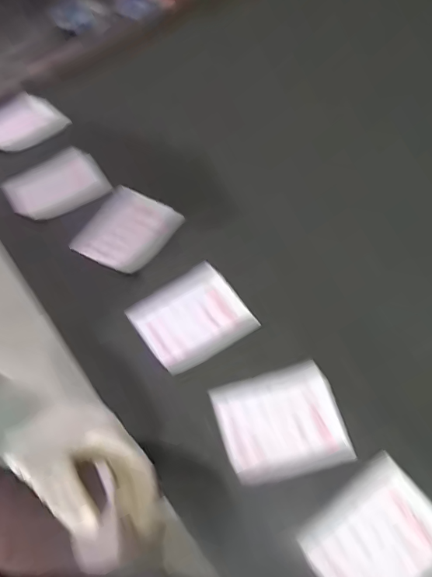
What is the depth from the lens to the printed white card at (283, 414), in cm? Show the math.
Edges: (222, 441), (338, 407)
Physical size across the view ≈ 11.2 cm
Size in the image = √((338 - 222)² + (441 - 407)²) = 121 px
Focal length ≈ 450 px
Depth = focal length × physical size / size in the image = 450 × 11.2 / 121 = 41.7 cm
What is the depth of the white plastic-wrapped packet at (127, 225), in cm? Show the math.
Edges: (155, 200), (100, 264)
Physical size across the view ≈ 10.1 cm
Size in the image = √((155 - 100)² + (264 - 200)²) = 84 px
Depth = focal length × physical size / size in the image = 450 × 10.1 / 84 = 54.1 cm
